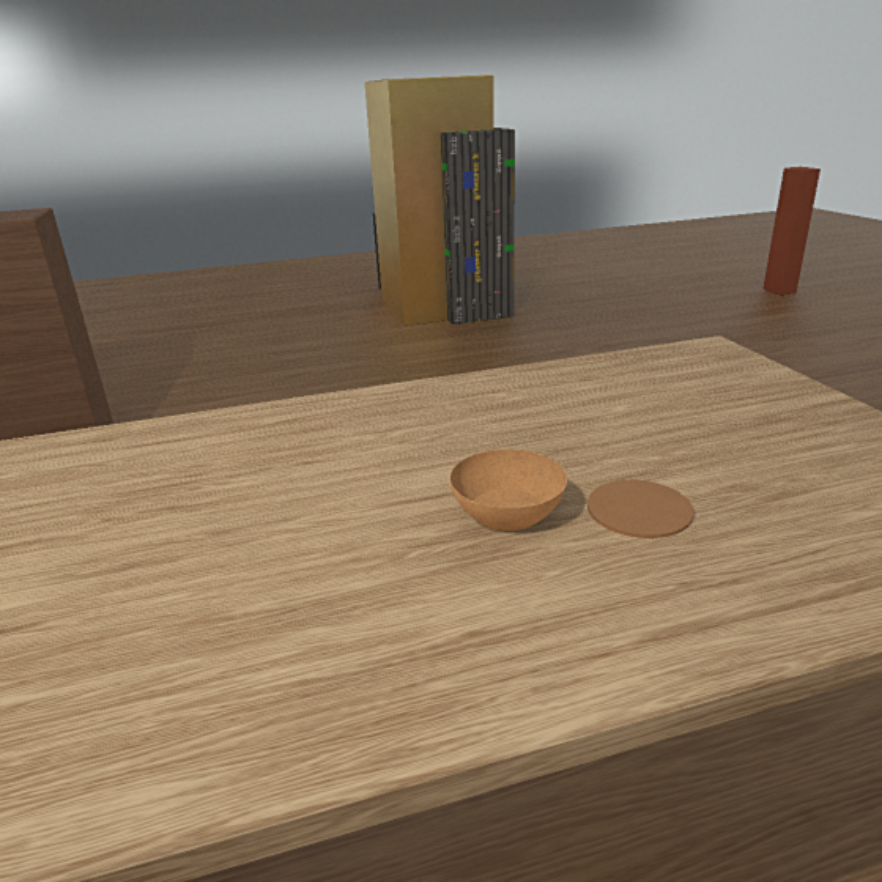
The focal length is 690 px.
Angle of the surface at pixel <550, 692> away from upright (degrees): 90°
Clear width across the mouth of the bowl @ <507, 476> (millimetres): 112 millimeters
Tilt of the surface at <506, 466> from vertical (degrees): 28°
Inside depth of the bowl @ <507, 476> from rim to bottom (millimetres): 36 millimeters
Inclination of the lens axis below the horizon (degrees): 27°
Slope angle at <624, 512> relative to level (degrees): 0°
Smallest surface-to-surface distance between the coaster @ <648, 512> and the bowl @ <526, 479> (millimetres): 33 millimeters
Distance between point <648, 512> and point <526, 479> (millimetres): 125 millimeters
